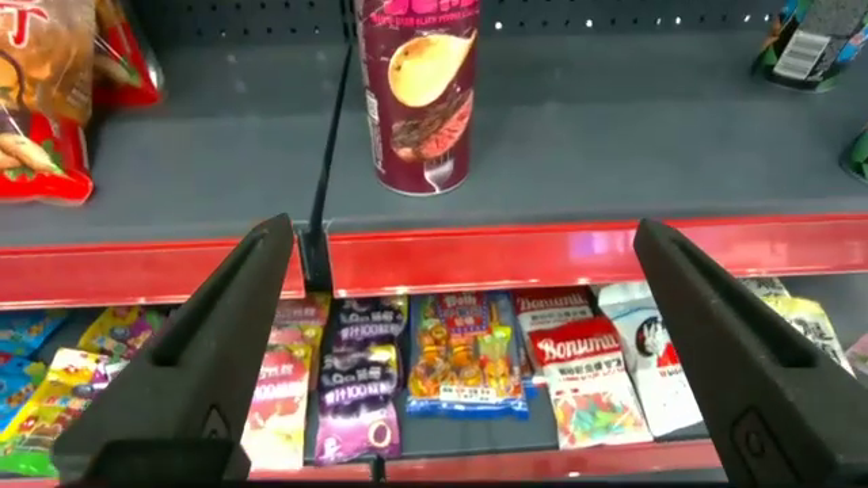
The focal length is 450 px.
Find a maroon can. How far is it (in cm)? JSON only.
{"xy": [417, 33], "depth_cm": 21.5}
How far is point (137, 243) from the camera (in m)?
0.27
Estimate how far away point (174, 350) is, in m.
0.08
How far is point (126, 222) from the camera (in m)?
0.28
